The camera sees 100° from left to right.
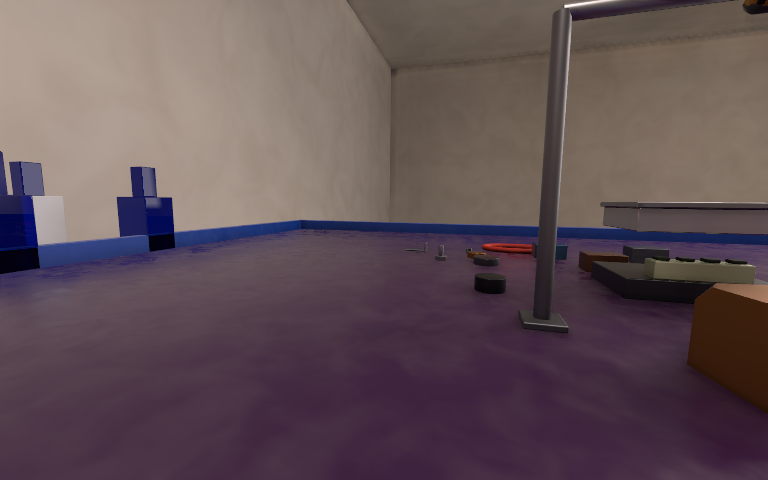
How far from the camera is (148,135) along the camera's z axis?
55.02 inches

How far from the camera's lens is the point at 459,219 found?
4999 millimetres

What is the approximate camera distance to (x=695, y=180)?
4.13 meters

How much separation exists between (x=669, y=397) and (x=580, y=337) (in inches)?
3.93

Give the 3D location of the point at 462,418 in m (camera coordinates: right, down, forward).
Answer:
(0.049, 0.111, 0.201)

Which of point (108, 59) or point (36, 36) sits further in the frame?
point (108, 59)

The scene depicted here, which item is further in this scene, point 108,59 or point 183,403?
point 108,59

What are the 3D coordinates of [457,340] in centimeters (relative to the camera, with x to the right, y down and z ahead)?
(7.1, 9.7, 31.4)

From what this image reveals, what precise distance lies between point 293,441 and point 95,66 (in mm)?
1621

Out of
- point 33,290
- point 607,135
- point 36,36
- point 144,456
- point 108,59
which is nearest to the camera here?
point 144,456

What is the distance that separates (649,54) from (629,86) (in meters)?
0.42

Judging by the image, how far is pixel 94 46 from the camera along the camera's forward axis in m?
1.19

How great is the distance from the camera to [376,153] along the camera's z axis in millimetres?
4497

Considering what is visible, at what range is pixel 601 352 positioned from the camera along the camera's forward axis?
0.29 metres

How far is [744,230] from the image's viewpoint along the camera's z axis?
1.361 feet

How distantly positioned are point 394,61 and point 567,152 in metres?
2.79

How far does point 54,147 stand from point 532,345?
153.2 centimetres

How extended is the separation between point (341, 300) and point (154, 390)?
236mm

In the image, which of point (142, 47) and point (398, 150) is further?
point (398, 150)

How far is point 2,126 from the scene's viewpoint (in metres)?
0.97

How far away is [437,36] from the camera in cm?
402.6

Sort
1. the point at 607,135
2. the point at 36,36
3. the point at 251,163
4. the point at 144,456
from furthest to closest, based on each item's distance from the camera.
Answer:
the point at 607,135 > the point at 251,163 > the point at 36,36 > the point at 144,456

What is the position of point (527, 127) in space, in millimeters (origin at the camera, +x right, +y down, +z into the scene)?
(2038, -1598, 4599)
